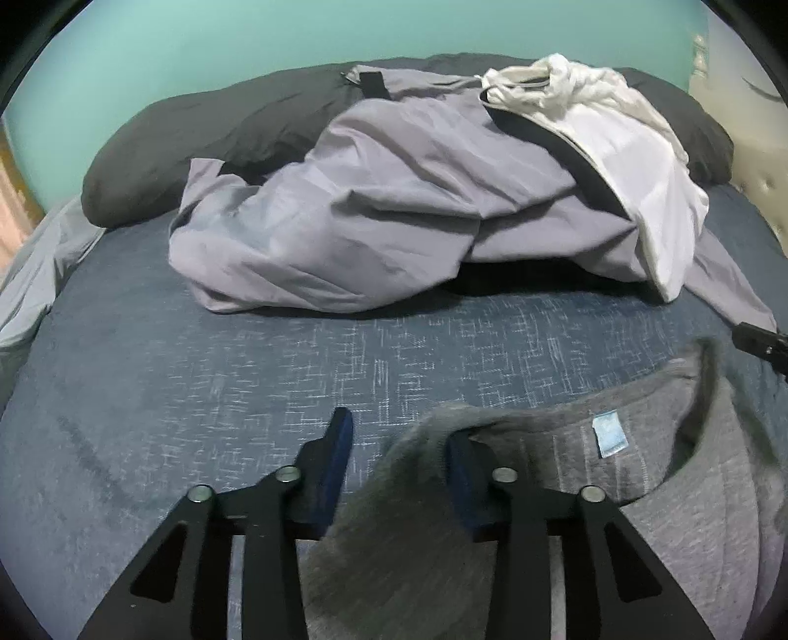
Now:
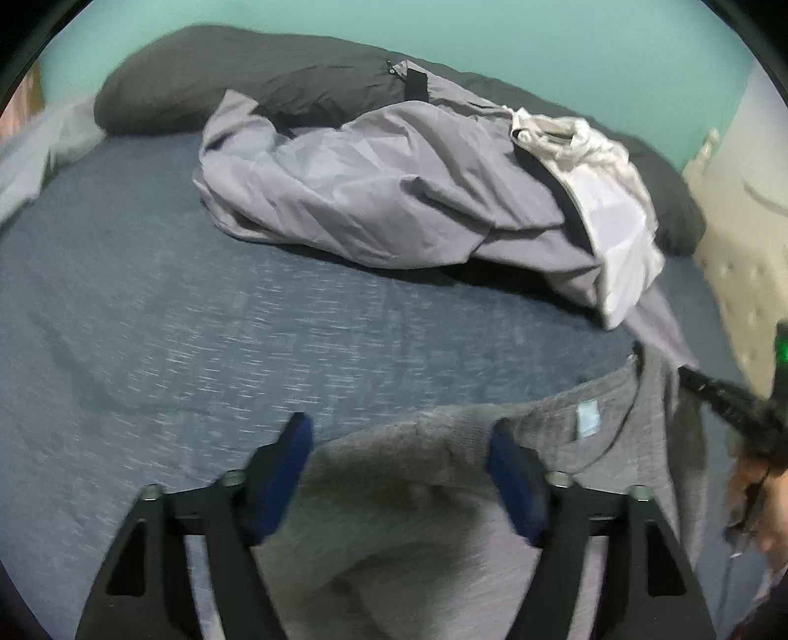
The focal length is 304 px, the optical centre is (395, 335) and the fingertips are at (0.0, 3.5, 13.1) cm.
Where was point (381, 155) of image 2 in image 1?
[333, 177]
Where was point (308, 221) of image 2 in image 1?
[258, 282]
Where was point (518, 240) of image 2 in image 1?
[522, 224]
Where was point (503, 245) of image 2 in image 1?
[502, 237]
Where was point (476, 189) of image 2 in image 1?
[445, 178]
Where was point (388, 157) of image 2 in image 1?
[340, 176]
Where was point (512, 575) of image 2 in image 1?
out of view
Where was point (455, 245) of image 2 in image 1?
[435, 259]
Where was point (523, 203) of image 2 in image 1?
[513, 176]
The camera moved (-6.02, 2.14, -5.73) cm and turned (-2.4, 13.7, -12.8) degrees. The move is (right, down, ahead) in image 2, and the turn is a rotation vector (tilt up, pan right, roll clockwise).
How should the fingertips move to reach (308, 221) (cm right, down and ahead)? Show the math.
Match in image 1: (258, 282)
Lens distortion: small
Corrected for the turn = (258, 282) rotated by (2.4, -13.7, 12.8) degrees = (177, 217)
Parallax in x = 177 − 308 = -131 px
Pixels from centre = 177 − 395 = -218 px
Depth = (focal length × move right − pixels from centre × move ahead) ÷ parallax = (304 × (-6.02) − (-218) × (-5.73)) ÷ (-131) = (-1830.08 − 1249.14) ÷ (-131) = -3079.22 ÷ (-131) = 23.5 cm
Right of the camera ≈ -7.4 cm
Down from the camera ≈ -9.6 cm
Offset = (right, down, depth) − fingertips = (-7.4, -9.6, 23.5) − (0.0, 3.5, 13.1) = (-7.4, -13.1, 10.4) cm
Between the fingers? no
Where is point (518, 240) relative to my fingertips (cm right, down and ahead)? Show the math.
Match in image 1: (522, 224)
Lens distortion: significant, but it mostly cancels in the depth
Corrected for the turn = (522, 224) rotated by (2.4, -13.7, 12.8) degrees = (466, 240)
Parallax in x = 466 − 518 = -52 px
Pixels from centre = 466 − 395 = 71 px
Depth = (focal length × move right − pixels from centre × move ahead) ÷ parallax = (304 × (-6.02) − 71 × (-5.73)) ÷ (-52) = (-1830.08 − (-406.83)) ÷ (-52) = -1423.25 ÷ (-52) = 27.4 cm
Right of the camera ≈ 12.2 cm
Down from the camera ≈ -9.5 cm
Offset = (right, down, depth) − fingertips = (12.2, -9.5, 27.4) − (0.0, 3.5, 13.1) = (12.2, -13.0, 14.3) cm
Between the fingers? no
